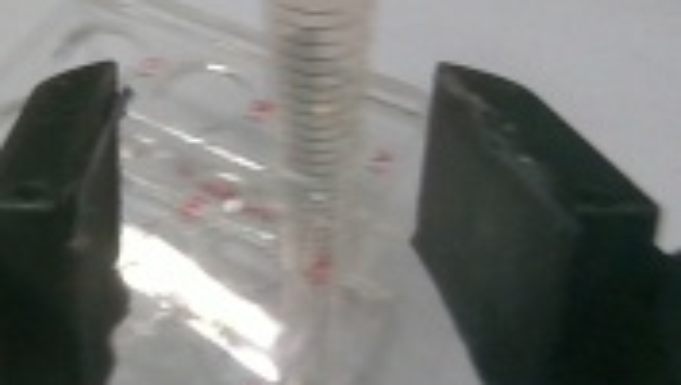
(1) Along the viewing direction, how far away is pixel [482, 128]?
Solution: 0.09 metres
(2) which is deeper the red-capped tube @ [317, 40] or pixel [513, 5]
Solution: pixel [513, 5]
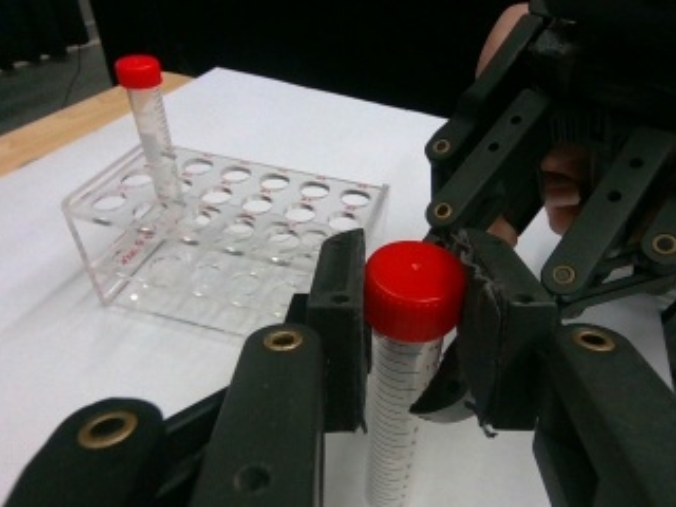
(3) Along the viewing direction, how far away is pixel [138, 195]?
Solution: 0.25 metres
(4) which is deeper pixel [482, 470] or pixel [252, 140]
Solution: pixel [252, 140]
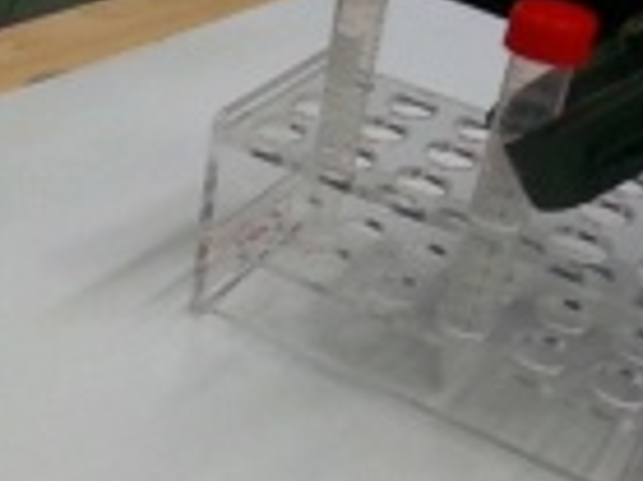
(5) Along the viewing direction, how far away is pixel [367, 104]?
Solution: 0.34 metres
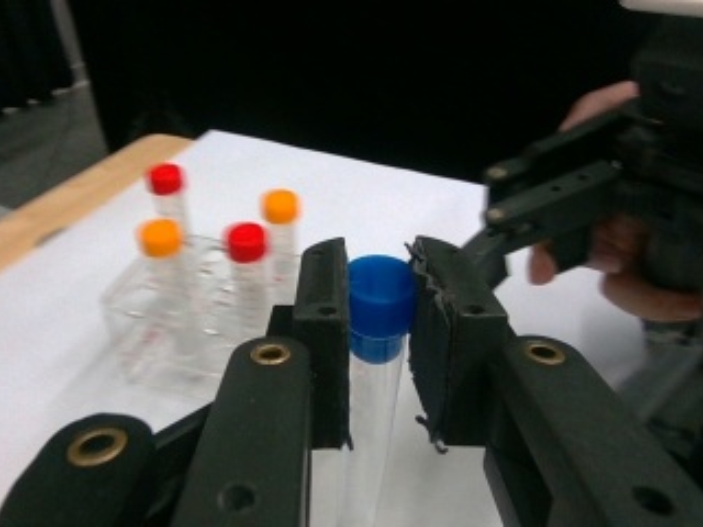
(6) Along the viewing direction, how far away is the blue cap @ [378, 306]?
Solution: 0.09 metres
